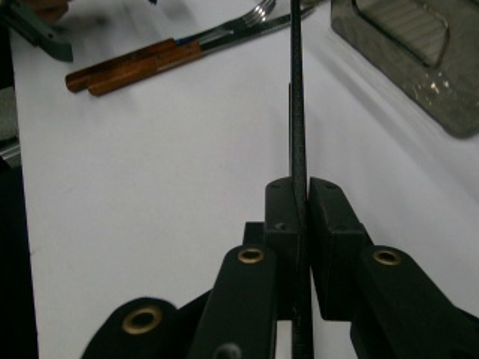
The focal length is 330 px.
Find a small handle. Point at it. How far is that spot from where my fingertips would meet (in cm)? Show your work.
Where the fingertips would meet: at (293, 204), depth ≈ 11.2 cm
Small handle: at (114, 78), depth ≈ 26.2 cm
Ahead = object depth - fingertip depth = 26.2 - 11.2 = 15.0 cm
Right of the fingertips ≈ -13.3 cm
Down from the fingertips ≈ -9.1 cm
Total distance = √(ahead² + right² + down²) = √(15.0² + (-13.3)² + (-9.1)²) = 22.0 cm
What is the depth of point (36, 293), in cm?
18.8
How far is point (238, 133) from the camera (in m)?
0.226
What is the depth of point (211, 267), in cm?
18.0
